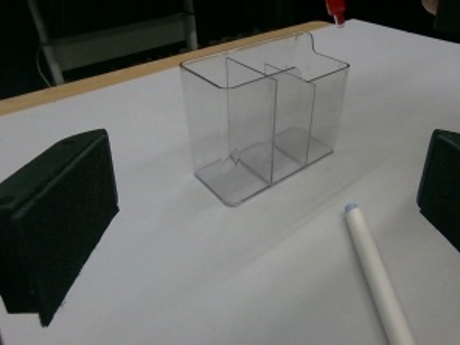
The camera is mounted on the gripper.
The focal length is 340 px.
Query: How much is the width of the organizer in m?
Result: 0.133
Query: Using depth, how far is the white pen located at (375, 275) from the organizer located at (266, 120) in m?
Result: 0.125
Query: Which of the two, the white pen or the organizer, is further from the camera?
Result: organizer
